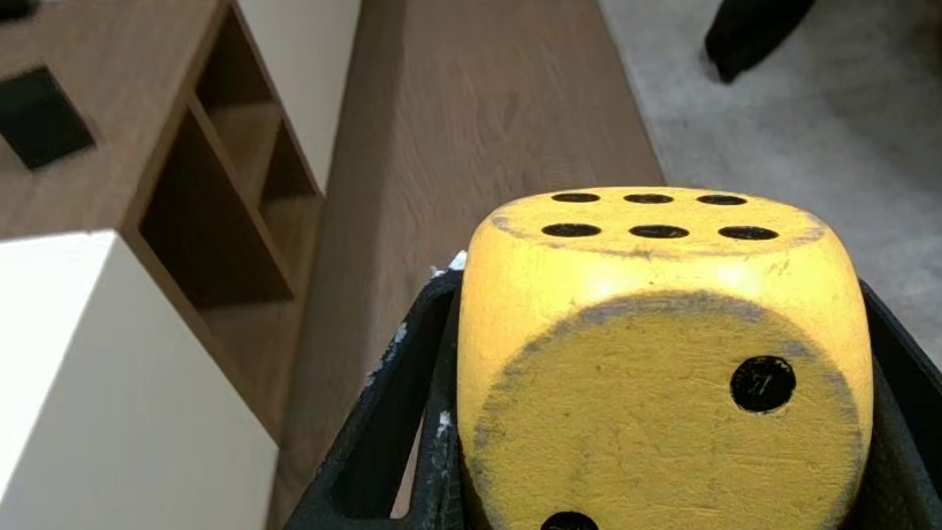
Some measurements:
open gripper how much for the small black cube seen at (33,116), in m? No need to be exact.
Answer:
0.05 meters wide.
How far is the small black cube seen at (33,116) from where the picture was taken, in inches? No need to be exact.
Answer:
Depth: 20 inches.
